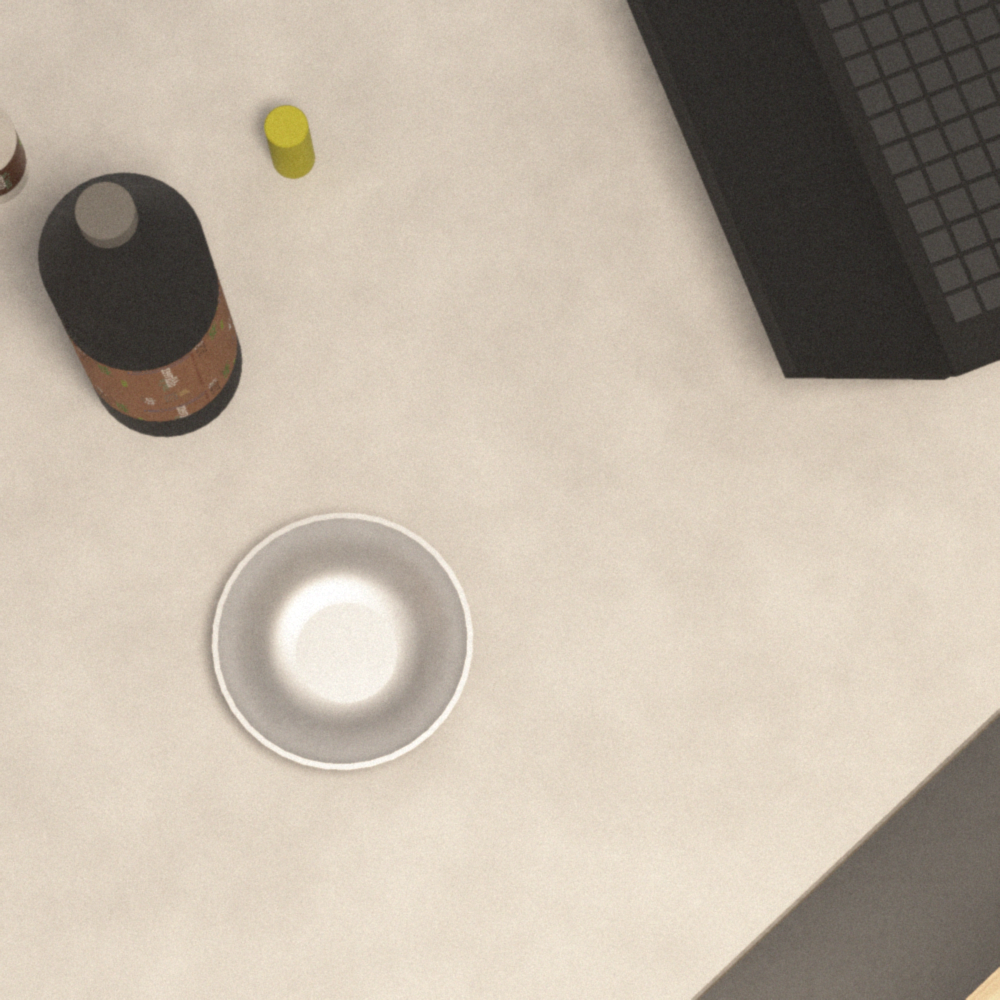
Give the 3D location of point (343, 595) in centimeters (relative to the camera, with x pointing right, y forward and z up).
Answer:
(-8.9, 229.8, -5.4)

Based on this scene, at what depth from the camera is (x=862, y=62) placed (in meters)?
2.35

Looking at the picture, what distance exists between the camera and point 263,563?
227.8 cm

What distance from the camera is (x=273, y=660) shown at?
2289 mm

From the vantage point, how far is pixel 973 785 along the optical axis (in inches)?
125.80

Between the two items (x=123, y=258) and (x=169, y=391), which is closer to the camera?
(x=123, y=258)

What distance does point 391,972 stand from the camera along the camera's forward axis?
88.82 inches

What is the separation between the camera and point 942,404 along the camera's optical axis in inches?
91.32

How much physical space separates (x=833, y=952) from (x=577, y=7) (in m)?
1.04

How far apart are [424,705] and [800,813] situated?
0.22m

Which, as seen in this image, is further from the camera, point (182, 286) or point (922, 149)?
point (922, 149)

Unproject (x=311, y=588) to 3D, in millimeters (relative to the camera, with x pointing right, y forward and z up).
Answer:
(-107, 2297, -50)

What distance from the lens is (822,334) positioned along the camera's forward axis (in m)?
2.19

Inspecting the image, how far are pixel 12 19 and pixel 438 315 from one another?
310 mm

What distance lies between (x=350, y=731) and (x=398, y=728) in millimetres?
28

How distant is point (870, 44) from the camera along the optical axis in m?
2.35

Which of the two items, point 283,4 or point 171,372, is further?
point 283,4
